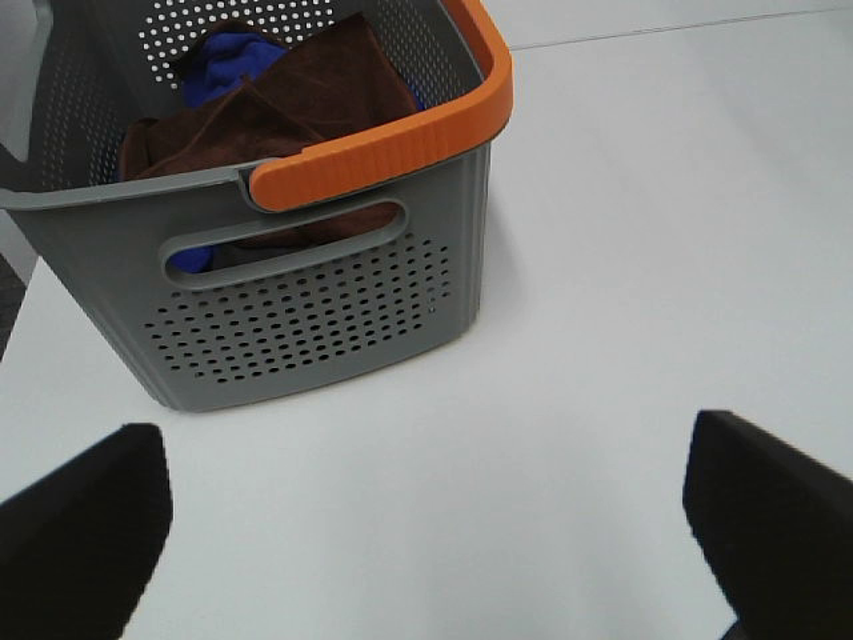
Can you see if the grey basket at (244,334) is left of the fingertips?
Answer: yes
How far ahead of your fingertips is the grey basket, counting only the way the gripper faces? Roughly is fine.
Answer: 23 centimeters
